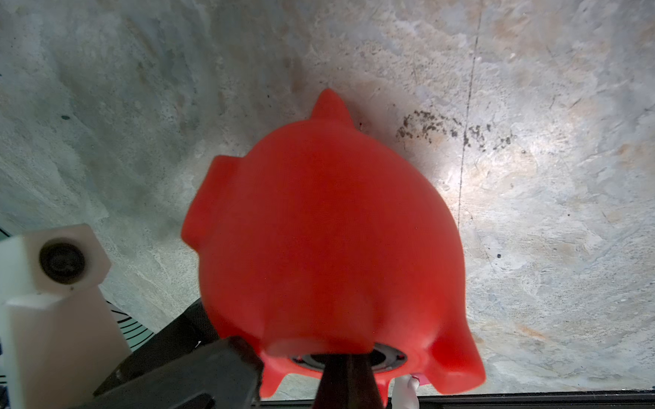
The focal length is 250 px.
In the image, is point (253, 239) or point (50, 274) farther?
point (50, 274)

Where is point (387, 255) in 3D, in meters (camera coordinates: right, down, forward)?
(0.019, 0.014, 0.075)

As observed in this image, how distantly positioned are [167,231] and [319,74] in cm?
20.1

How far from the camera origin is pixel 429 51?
4.50 inches

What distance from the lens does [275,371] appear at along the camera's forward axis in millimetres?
100

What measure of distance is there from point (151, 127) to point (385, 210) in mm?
181

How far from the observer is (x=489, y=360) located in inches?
8.63

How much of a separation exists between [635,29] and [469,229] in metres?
0.106

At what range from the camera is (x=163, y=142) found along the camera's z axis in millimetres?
187

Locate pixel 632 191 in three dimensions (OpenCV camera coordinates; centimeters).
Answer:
(15.7, -0.6, 11.9)

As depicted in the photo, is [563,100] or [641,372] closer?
[563,100]

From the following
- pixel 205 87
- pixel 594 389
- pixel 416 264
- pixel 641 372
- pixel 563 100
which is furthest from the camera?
pixel 594 389

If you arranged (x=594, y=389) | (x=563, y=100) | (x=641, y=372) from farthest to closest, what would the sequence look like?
(x=594, y=389) → (x=641, y=372) → (x=563, y=100)

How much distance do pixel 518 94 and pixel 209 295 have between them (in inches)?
6.00

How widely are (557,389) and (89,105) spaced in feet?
1.448

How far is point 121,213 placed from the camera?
0.815 feet

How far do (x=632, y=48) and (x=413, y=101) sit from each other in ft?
0.283

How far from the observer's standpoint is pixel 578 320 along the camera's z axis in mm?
171

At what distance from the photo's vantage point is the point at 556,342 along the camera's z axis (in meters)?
0.188

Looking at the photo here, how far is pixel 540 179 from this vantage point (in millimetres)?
129

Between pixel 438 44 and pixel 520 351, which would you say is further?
pixel 520 351

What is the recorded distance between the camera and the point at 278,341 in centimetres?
7.4

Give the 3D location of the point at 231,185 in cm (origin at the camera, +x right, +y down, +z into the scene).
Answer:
(-3.4, -0.6, 9.3)
